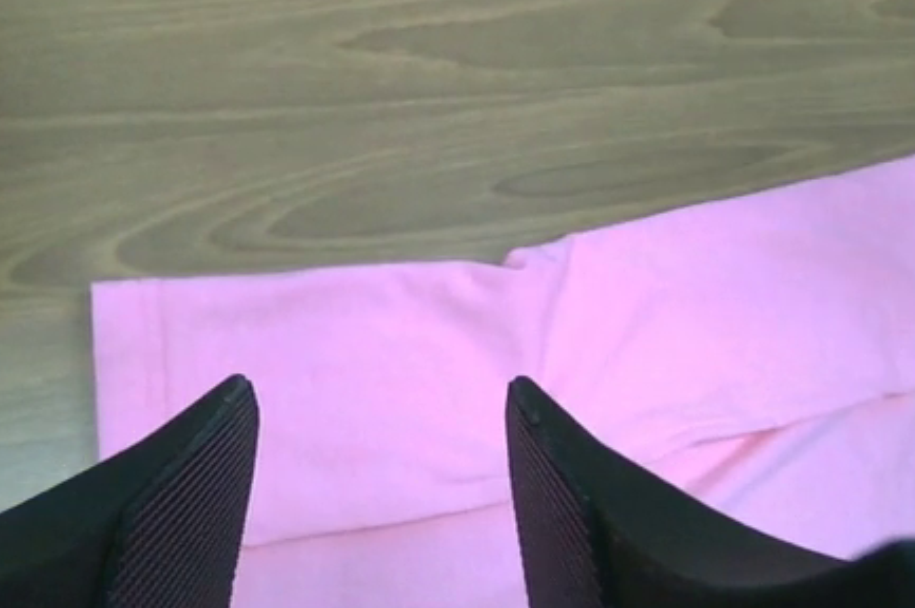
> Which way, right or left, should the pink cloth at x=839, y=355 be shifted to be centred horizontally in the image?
left
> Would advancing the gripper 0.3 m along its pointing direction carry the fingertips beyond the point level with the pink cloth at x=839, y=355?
Yes.
